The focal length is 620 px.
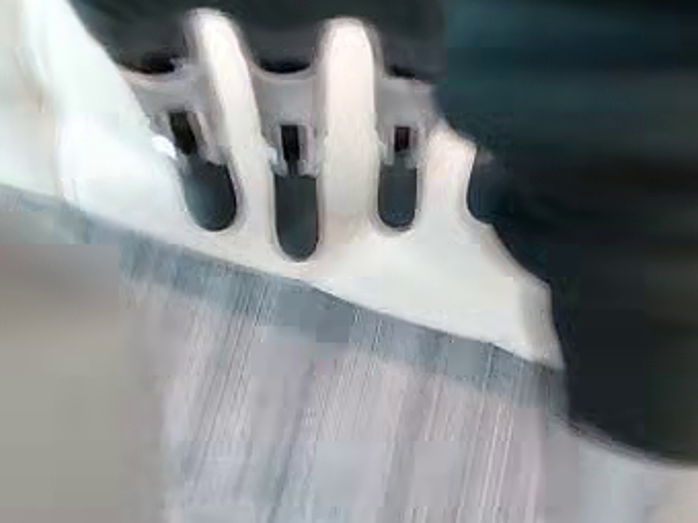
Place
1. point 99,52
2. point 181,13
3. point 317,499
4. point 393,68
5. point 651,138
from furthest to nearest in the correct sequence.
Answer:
point 317,499 > point 99,52 > point 393,68 > point 181,13 > point 651,138

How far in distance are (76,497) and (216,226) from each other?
7.8cm

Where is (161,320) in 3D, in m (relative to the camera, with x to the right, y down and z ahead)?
(-0.172, 0.057, 0.585)

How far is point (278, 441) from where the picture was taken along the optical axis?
576mm

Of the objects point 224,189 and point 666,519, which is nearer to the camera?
point 666,519

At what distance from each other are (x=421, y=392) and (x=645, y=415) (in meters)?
0.582

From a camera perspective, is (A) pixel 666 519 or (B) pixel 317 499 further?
(B) pixel 317 499

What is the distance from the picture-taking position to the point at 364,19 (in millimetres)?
81

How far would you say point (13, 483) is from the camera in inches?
5.51

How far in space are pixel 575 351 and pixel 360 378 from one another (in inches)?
22.20

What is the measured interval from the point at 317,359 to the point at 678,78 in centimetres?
57.5

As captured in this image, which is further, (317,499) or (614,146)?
(317,499)

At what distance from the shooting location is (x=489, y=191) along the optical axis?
0.212 ft

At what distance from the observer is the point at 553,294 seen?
0.063 meters

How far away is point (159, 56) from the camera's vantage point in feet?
0.372

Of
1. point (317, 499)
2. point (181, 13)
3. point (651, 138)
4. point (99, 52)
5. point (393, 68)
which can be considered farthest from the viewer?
point (317, 499)

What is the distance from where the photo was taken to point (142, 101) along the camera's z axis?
0.136 metres

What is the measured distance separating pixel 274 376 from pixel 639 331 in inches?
21.88

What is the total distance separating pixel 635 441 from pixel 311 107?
11.8 centimetres

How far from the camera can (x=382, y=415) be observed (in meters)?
0.611

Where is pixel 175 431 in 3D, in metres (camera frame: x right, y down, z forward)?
(-0.157, 0.154, 0.556)

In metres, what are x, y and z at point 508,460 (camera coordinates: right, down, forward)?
(0.172, 0.214, 0.633)

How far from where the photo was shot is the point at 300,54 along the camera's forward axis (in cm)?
12.3
